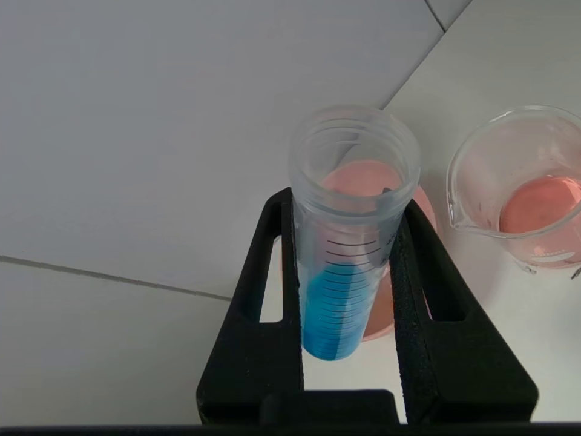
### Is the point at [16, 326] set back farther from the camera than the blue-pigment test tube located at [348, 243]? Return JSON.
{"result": true}

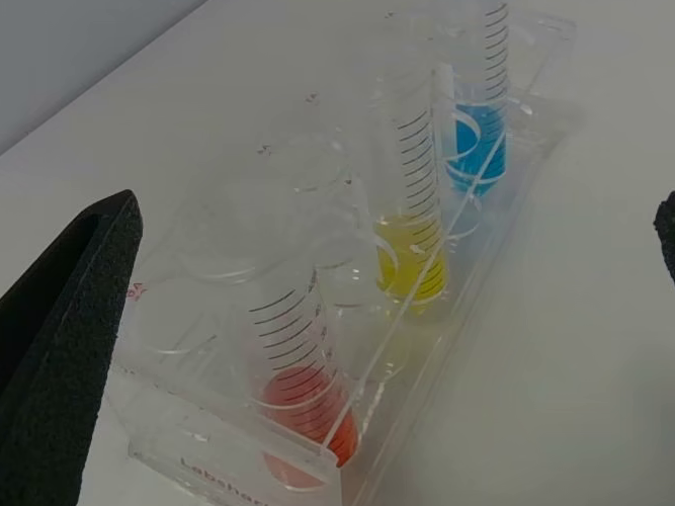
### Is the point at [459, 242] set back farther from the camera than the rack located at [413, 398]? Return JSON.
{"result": true}

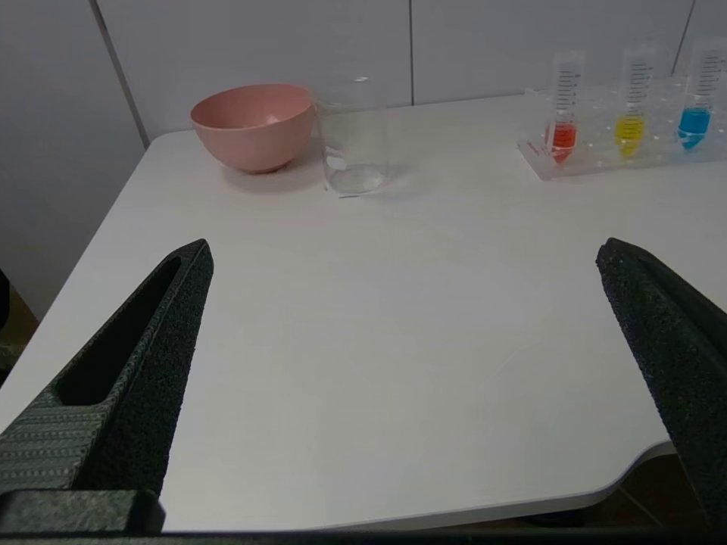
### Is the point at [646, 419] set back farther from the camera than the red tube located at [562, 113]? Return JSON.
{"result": false}

